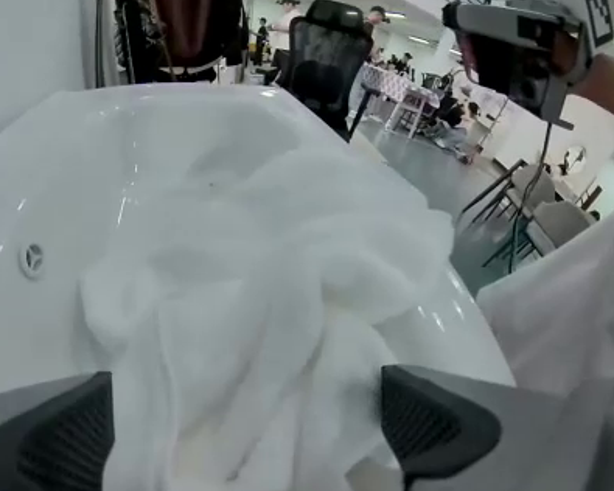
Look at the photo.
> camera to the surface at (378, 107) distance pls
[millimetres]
3423 millimetres
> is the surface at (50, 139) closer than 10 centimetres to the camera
no
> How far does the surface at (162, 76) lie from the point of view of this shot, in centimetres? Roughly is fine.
98 centimetres
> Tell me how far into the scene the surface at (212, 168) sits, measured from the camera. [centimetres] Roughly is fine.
31 centimetres
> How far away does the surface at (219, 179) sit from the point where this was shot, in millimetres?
303 millimetres
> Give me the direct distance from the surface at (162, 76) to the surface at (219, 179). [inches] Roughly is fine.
49 inches
